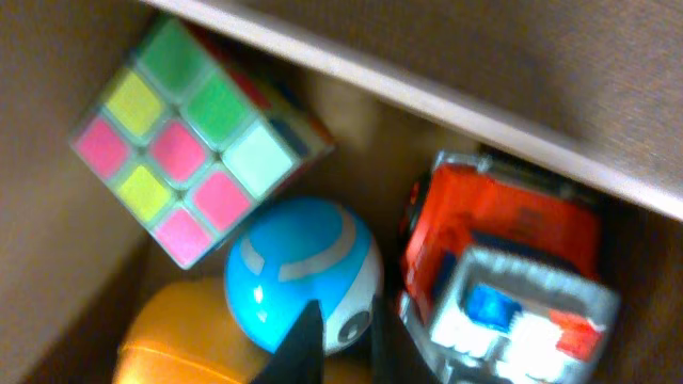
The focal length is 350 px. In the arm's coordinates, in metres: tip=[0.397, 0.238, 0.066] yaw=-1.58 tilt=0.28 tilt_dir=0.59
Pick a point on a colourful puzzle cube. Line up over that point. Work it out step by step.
Colourful puzzle cube: at (195, 138)
Where the gripper would land: (351, 273)
Offset right in the image ≈ -0.051 m
Offset up in the image ≈ 0.048 m
Image right, in the arm's axes = (cos(yaw), sin(yaw)) = (cos(-1.58), sin(-1.58)) = (-0.009, -1.000)
Image up, in the arm's axes = (-sin(yaw), cos(yaw)) = (1.000, -0.009)
Move = offset right · image right + offset up · image up = -0.051 · (-0.009, -1.000) + 0.048 · (1.000, -0.009) = (0.048, 0.051) m
New position = tip + move = (0.397, 0.238) + (0.048, 0.051) = (0.445, 0.289) m
Distance to move = √(0.048² + 0.051²) = 0.070 m
Lined up already (within 0.02 m)? 0.070 ≥ 0.02, so no
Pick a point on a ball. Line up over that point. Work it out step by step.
Ball: at (304, 254)
Where the gripper would land: (351, 273)
Offset right in the image ≈ -0.016 m
Offset up in the image ≈ 0.007 m
Image right, in the arm's axes = (cos(yaw), sin(yaw)) = (cos(-1.58), sin(-1.58)) = (-0.009, -1.000)
Image up, in the arm's axes = (-sin(yaw), cos(yaw)) = (1.000, -0.009)
Move = offset right · image right + offset up · image up = -0.016 · (-0.009, -1.000) + 0.007 · (1.000, -0.009) = (0.007, 0.016) m
New position = tip + move = (0.397, 0.238) + (0.007, 0.016) = (0.404, 0.254) m
Distance to move = √(0.007² + 0.016²) = 0.017 m
Lined up already (within 0.02 m)? 0.017 < 0.02, so yes
